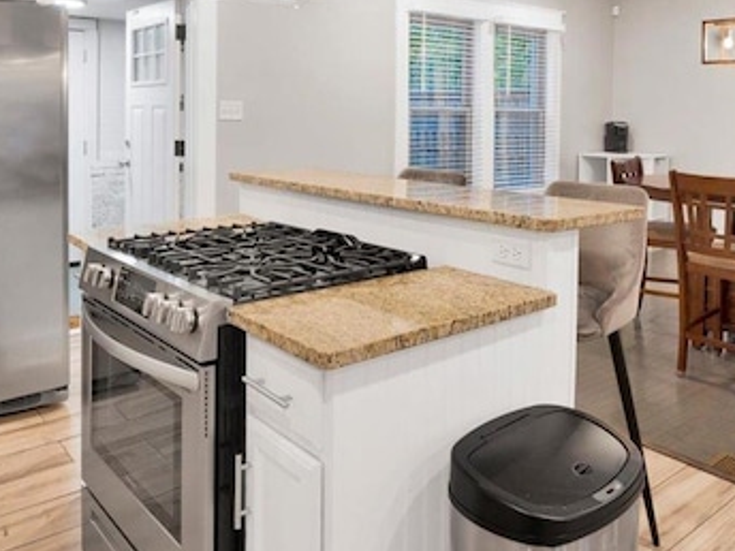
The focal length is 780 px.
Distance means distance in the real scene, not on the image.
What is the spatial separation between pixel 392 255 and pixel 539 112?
5.45 metres

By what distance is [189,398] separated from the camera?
1713mm

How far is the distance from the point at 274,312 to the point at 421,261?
601 mm

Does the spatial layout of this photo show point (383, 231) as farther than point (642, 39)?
No

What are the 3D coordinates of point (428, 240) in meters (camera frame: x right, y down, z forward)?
(0.17, -0.10, 2.17)

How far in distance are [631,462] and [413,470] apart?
1.44 ft

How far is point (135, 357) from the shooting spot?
6.17ft

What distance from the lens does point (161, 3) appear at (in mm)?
4905

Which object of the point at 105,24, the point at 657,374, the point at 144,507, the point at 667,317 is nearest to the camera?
the point at 144,507

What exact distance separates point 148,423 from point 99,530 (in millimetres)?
527

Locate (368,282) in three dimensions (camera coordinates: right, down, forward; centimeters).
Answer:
(0, 2, 192)

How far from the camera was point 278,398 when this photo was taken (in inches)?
61.9

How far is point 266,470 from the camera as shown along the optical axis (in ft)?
5.40

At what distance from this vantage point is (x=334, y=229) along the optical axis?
101 inches

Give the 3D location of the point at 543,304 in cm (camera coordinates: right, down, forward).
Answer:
(40, 7, 179)

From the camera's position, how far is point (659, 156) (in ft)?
24.1

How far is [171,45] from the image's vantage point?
15.6 ft

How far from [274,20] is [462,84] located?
6.76 ft

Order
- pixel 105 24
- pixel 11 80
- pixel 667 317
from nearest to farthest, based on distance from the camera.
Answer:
pixel 11 80 → pixel 667 317 → pixel 105 24

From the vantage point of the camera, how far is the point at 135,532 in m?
2.04

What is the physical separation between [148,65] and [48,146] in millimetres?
1913

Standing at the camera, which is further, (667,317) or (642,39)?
(642,39)

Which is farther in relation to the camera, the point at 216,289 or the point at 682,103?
the point at 682,103
